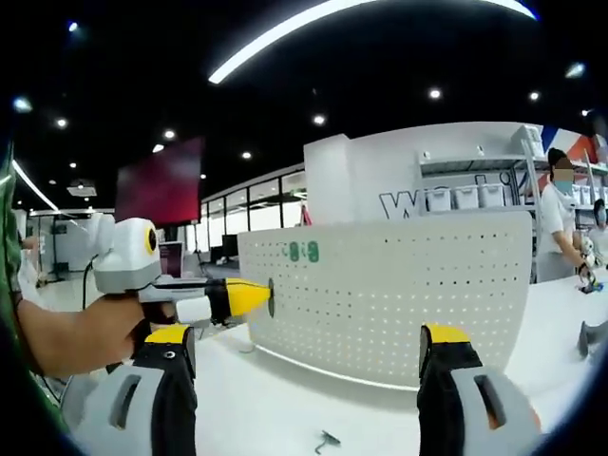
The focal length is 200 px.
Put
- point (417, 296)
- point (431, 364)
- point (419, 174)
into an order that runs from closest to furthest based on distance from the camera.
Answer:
1. point (431, 364)
2. point (417, 296)
3. point (419, 174)

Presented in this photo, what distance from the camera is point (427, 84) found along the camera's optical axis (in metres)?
1.705

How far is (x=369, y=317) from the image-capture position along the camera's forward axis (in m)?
0.361

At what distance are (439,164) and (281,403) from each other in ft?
7.845

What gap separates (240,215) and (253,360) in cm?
469.1

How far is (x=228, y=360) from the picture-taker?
18.64 inches

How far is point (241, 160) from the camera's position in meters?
4.193

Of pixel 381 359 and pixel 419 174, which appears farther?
pixel 419 174

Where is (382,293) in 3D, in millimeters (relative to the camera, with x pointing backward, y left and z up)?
(-346, -140, -108)

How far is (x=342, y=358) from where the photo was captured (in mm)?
395

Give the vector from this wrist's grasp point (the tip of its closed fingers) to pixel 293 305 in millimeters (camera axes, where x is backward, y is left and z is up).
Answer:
(-341, 46, -116)

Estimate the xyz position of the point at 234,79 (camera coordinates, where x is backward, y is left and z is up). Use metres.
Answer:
(-1.882, 0.941, 2.011)

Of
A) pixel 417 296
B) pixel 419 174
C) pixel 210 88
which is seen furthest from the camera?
pixel 210 88

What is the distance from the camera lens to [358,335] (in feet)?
1.226

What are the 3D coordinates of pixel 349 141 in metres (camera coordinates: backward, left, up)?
(-2.796, -0.642, 1.444)

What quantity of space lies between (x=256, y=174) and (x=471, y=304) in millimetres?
4769

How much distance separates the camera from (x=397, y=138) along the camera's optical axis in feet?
8.120

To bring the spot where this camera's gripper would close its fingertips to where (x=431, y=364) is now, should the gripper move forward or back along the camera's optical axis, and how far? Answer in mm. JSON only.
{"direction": "back", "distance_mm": 67}

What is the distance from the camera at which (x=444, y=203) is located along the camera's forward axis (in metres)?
1.746

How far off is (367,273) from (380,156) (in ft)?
9.057

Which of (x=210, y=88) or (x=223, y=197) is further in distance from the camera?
(x=223, y=197)

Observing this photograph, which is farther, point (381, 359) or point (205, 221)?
point (205, 221)

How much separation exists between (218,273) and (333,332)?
2464 mm

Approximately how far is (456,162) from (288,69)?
2.277 metres

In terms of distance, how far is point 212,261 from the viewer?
276.3cm

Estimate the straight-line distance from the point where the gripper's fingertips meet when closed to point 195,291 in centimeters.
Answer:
11.5

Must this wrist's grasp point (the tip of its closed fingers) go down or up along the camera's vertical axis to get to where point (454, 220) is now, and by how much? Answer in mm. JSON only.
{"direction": "up", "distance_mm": 79}
